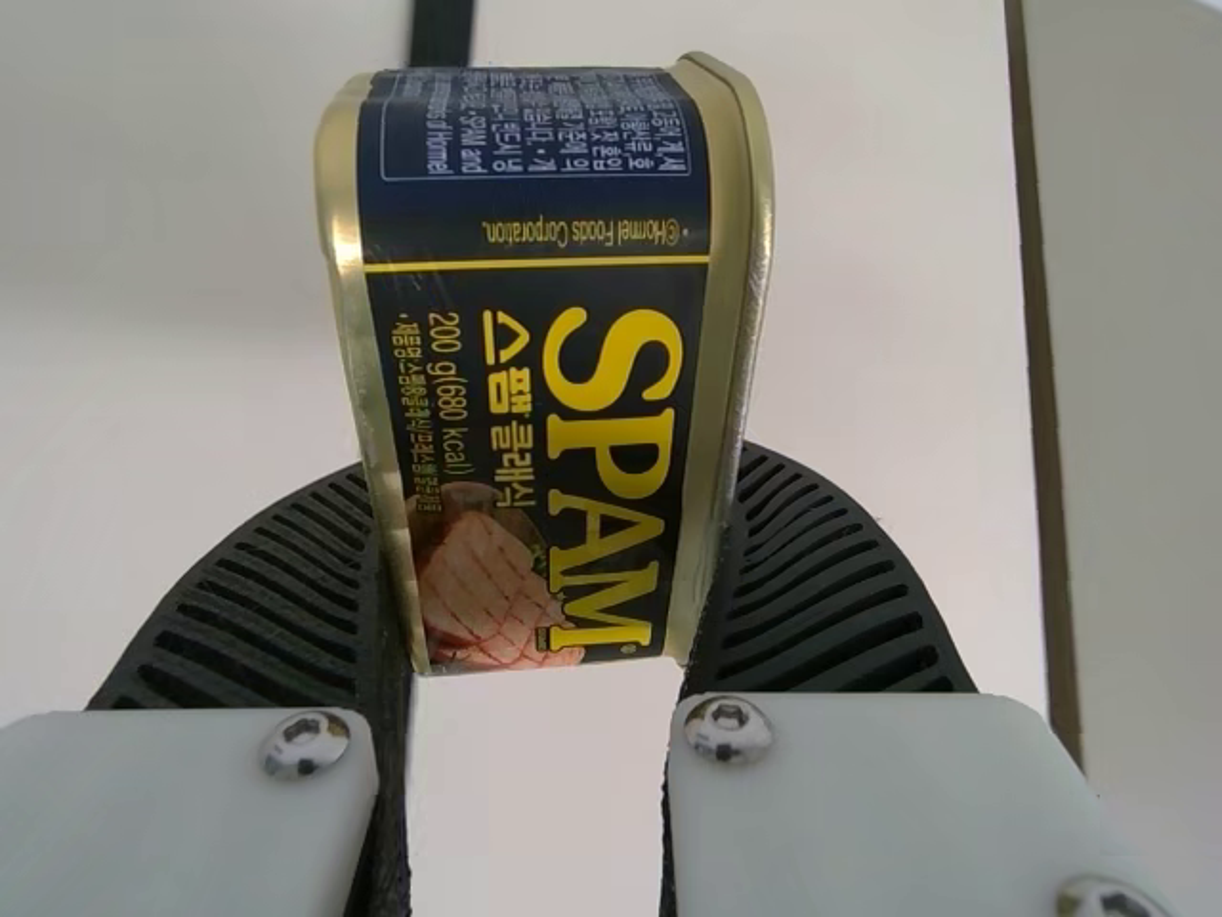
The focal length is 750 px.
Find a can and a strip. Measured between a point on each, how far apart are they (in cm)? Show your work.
Can: at (545, 363), depth ≈ 8.3 cm
Strip: at (443, 33), depth ≈ 28.5 cm
Gap in the image plane ≈ 16.3 cm
Depth gap = 28.5 - 8.3 = 20.2 cm
Total distance = sqrt(gap in the image plane^2 + depth gap^2) = sqrt(16.3^2 + 20.2^2) = 26.0 cm
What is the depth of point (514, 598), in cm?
10.2
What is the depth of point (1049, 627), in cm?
36.5
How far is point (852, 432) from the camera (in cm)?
33.3
